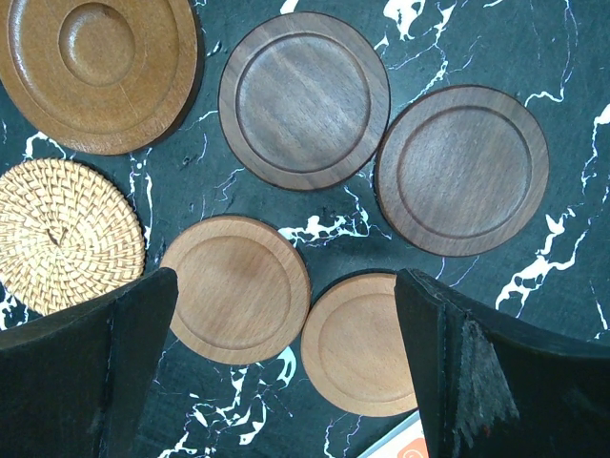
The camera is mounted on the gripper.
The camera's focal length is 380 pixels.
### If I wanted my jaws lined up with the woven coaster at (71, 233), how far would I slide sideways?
12.7 centimeters left, more or less.

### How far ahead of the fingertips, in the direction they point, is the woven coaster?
Approx. 5.7 centimeters.

